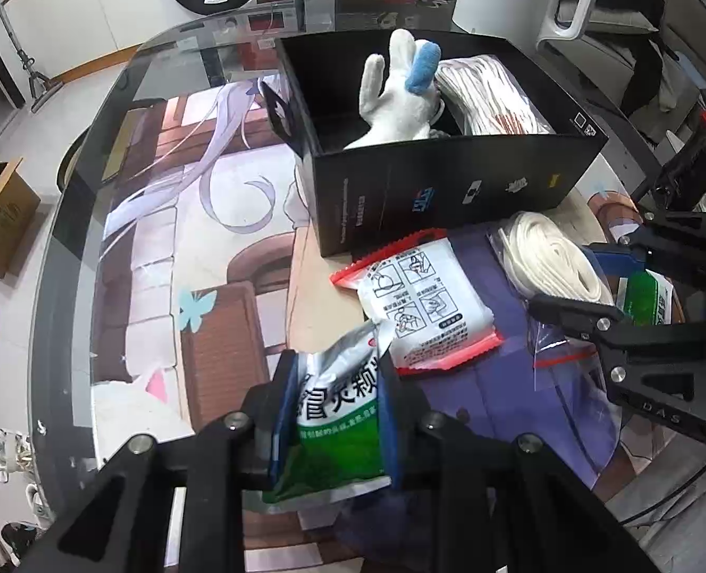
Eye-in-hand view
Please report the distance between the lens and the worktop seen at 213,263. I need it in cm. Reply in plain English. Answer: 16.6 centimetres.
Say the depth of the green-and-white sachet seen at 336,431. I need it in cm. Reply in plain English. Answer: 9.5 centimetres.
13 centimetres: is the spot at 356,480 farther than that from the camera? Answer yes or no. Answer: No
Please tell me whether the spot at 359,519 or the spot at 270,200 is farther from the camera. Reply in plain English. Answer: My answer is the spot at 270,200.
